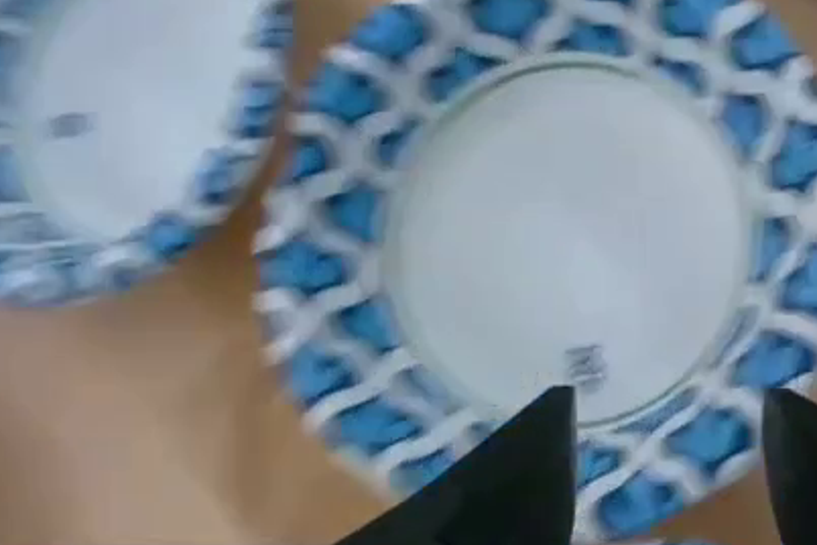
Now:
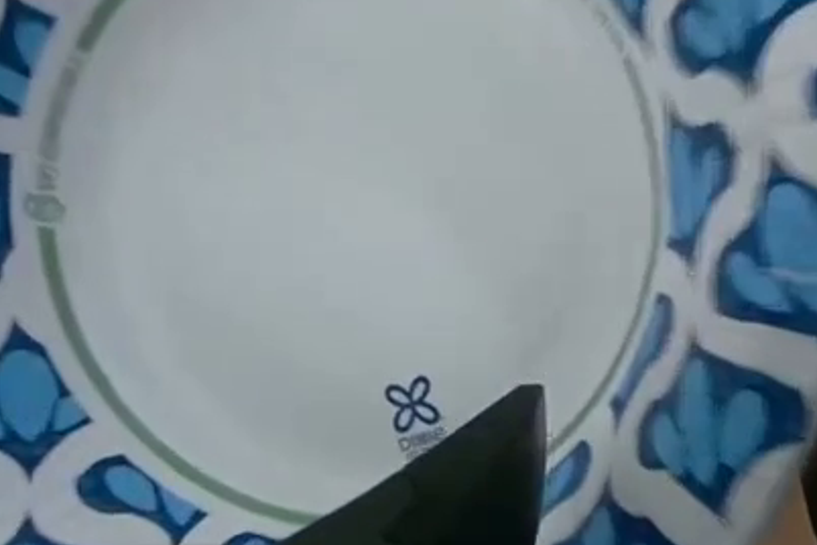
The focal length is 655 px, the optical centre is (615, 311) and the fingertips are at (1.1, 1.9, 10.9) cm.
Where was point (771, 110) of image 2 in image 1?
[813, 212]
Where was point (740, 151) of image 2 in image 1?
[797, 231]
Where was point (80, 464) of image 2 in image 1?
[399, 367]
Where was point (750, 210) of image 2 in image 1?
[799, 261]
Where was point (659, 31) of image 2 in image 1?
[756, 167]
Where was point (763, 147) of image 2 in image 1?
[808, 230]
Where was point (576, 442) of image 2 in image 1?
[683, 388]
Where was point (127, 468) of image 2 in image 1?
[424, 371]
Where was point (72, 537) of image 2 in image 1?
[398, 403]
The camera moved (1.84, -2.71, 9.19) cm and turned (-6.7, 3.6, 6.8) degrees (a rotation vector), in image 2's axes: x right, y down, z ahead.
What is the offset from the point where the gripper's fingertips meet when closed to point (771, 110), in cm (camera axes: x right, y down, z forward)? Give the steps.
In image 1: (813, 212)
Lens distortion: small, but the parallax is too slight for a reliable depth
Estimated depth ≈ 8.9 cm
Right of the camera = (x - centre x) * depth / focal length = (771 - 615) * 8.9 / 655 = 2.1 cm
Down from the camera = (y - centre y) * depth / focal length = (110 - 311) * 8.9 / 655 = -2.7 cm
From the fingertips = (right, down, depth) - fingertips = (2.1, -2.7, 8.9) - (1.1, 1.9, 10.9) = (1.0, -4.6, -2.0) cm
Between the fingers? no
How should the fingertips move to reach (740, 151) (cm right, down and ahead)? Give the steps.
In image 1: (797, 231)
Lens distortion: small
Corrected for the turn = (797, 231) rotated by (6.7, -3.6, -6.8) degrees = (742, 135)
Disparity in y = 135 - 151 = -16 px
Pixels from centre = 135 - 311 = -176 px
Depth = (focal length * move down - pixels from centre * move ahead) / disparity = (655 * (-2.71) - (-176) * 9.19) / (-16) = (-1775.05 - (-1617.44)) / (-16) = -157.61 / (-16) = 9.9 cm
Right of the camera = (x - centre x) * depth / focal length = (740 - 615) * 9.9 / 655 = 1.9 cm
Down from the camera = (y - centre y) * depth / focal length = (151 - 311) * 9.9 / 655 = -2.4 cm
From the fingertips = (right, down, depth) - fingertips = (1.9, -2.4, 9.9) - (1.1, 1.9, 10.9) = (0.8, -4.3, -1.0) cm
Between the fingers? no
